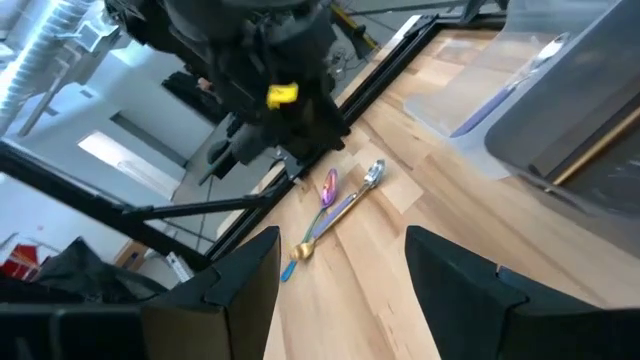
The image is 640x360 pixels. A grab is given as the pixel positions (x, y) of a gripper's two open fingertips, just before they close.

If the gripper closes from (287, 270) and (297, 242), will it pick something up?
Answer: No

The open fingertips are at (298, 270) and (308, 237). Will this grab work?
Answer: Yes

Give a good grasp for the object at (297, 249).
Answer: [[297, 267], [306, 240]]

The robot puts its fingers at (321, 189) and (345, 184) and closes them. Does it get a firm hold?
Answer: Yes

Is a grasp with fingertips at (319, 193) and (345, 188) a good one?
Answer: Yes

